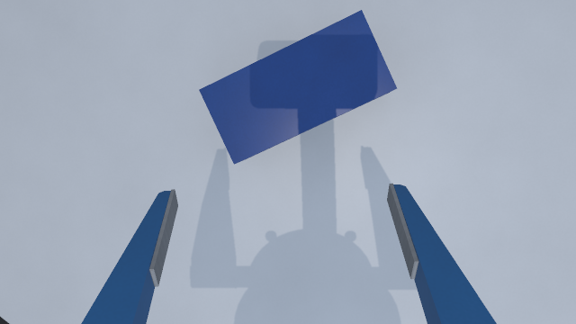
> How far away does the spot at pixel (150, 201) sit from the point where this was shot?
233 millimetres.
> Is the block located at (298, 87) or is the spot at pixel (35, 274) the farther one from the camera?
The spot at pixel (35, 274).
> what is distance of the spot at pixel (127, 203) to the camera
234 millimetres.
